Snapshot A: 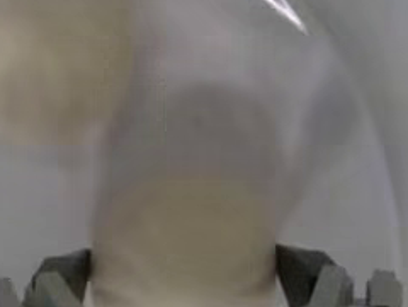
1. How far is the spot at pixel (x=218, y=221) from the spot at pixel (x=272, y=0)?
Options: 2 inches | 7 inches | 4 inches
4 inches
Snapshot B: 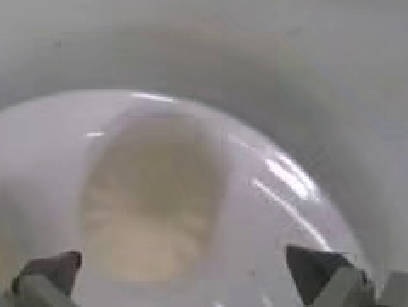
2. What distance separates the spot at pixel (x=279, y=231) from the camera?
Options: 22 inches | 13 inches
13 inches
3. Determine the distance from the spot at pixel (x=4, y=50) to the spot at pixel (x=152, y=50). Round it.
4 inches
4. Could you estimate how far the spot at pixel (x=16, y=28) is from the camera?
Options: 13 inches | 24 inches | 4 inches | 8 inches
13 inches
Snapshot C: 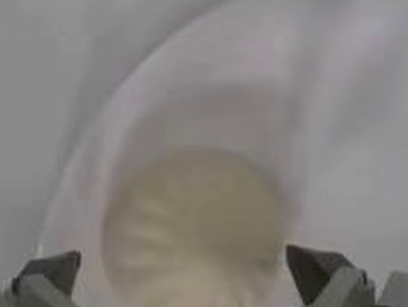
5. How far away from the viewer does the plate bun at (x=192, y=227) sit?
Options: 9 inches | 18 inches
9 inches
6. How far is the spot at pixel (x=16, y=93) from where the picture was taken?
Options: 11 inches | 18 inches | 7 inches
11 inches
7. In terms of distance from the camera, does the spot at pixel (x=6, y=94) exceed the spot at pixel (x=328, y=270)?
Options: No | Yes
Yes
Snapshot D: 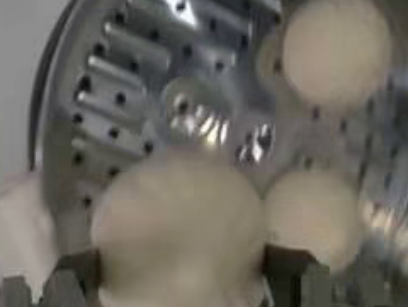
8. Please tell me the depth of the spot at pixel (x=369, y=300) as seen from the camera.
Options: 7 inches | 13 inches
7 inches
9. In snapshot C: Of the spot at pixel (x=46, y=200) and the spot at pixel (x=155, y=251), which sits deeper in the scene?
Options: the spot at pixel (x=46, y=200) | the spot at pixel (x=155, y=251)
the spot at pixel (x=46, y=200)
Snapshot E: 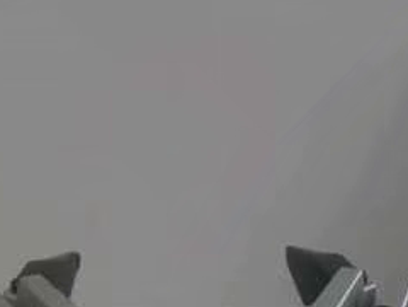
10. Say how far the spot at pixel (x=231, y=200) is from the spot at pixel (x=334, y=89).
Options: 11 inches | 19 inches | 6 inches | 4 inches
6 inches
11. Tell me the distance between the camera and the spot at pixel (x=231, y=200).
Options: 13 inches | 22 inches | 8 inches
22 inches
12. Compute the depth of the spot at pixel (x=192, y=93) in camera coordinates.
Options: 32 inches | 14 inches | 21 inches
21 inches
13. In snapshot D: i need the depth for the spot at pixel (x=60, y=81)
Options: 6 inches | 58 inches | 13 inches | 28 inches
13 inches
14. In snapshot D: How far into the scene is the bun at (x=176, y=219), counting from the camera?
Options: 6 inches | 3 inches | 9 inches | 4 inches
9 inches
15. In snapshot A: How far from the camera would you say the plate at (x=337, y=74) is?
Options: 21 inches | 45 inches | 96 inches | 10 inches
10 inches
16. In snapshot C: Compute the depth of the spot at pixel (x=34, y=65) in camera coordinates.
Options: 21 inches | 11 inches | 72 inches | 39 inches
11 inches
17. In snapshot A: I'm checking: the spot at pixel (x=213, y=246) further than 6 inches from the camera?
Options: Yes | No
Yes
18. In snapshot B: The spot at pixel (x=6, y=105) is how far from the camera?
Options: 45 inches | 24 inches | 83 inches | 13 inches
13 inches
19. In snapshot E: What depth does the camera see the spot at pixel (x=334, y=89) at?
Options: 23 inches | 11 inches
23 inches
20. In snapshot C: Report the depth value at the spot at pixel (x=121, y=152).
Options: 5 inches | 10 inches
10 inches
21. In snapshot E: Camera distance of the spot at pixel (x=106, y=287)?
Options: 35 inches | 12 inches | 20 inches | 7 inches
20 inches
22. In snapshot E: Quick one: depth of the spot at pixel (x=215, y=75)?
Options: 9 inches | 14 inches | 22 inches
22 inches
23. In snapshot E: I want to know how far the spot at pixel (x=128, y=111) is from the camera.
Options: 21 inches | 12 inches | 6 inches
21 inches
